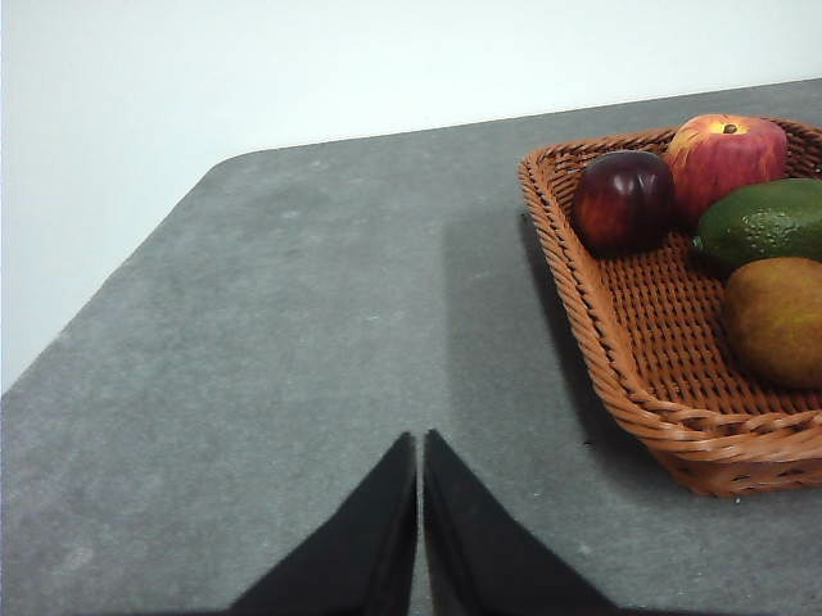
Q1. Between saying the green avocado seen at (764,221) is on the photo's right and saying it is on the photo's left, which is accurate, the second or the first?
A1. the first

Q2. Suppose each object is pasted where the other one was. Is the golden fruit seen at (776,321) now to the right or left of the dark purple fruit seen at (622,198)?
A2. left

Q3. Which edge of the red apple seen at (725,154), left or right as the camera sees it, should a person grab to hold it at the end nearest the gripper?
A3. left

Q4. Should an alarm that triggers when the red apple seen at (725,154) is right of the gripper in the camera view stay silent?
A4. no

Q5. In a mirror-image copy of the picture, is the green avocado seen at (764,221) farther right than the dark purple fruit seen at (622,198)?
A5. no

